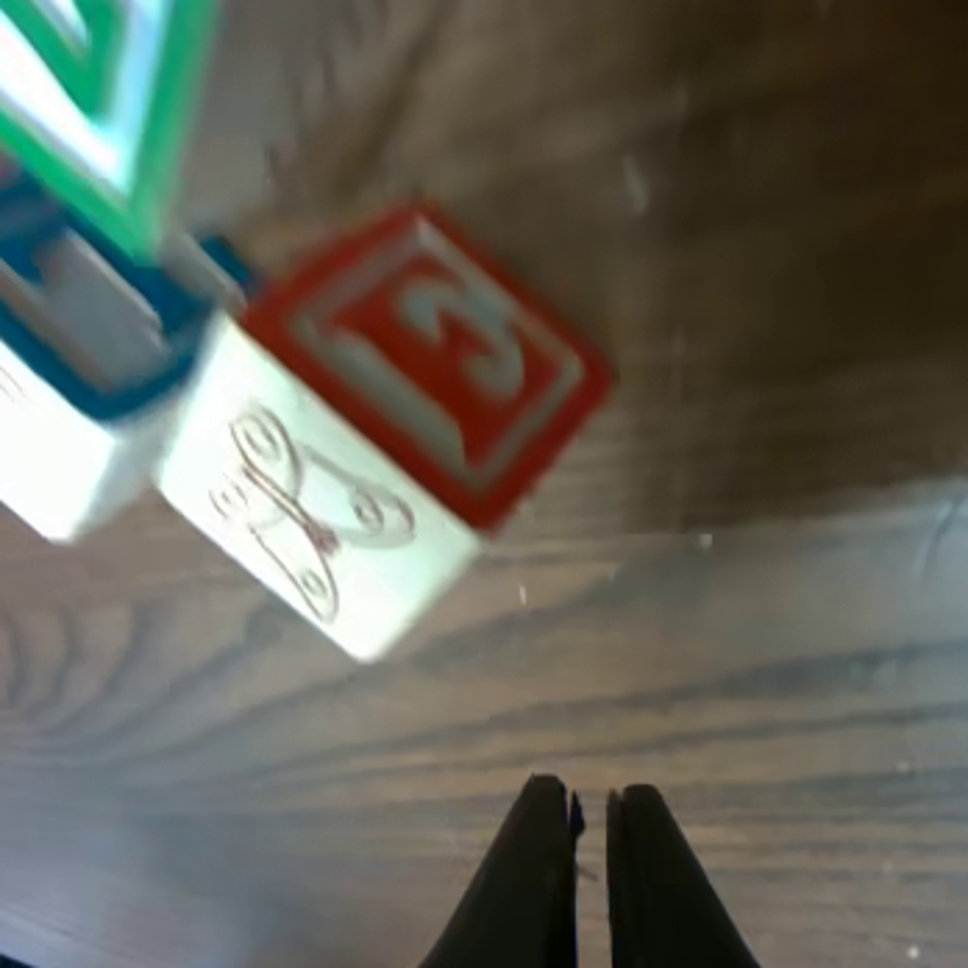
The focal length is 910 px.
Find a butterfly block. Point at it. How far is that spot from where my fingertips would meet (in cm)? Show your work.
Where the fingertips would meet: pixel (613, 827), depth ≈ 9.5 cm
Butterfly block: pixel (396, 393), depth ≈ 8.1 cm
Ahead = object depth − fingertip depth = 8.1 − 9.5 = -1.4 cm
Right of the fingertips ≈ -1.9 cm
Down from the fingertips ≈ -4.4 cm
Straight-line distance = √(ahead² + right² + down²) = √((-1.4)² + (-1.9)² + (-4.4)²) = 5.0 cm
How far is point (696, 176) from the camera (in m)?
0.082
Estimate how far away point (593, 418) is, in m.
0.104
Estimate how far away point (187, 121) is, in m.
0.063
